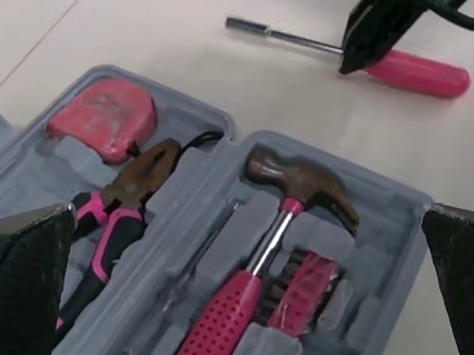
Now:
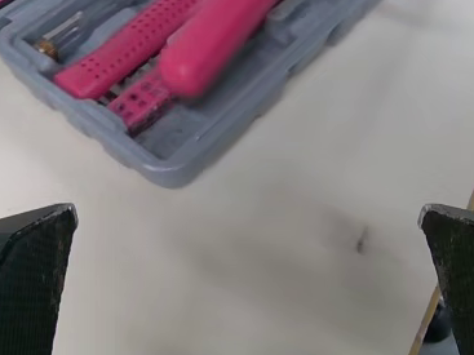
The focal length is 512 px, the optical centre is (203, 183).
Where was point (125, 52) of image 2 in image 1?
out of view
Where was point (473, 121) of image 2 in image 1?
out of view
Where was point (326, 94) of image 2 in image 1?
out of view
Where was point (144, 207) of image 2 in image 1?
out of view
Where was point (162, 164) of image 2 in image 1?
out of view
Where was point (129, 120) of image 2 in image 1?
out of view
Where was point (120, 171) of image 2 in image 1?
out of view
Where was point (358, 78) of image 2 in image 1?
out of view
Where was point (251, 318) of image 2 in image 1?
out of view
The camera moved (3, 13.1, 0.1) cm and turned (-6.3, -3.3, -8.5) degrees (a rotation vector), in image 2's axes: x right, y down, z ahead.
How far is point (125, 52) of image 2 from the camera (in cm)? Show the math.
Same point in image 1: out of view, so can't triangulate
Estimated depth ~ 23.7 cm
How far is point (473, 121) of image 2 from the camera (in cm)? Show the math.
Same point in image 1: out of view, so can't triangulate
Estimated depth ~ 23.5 cm
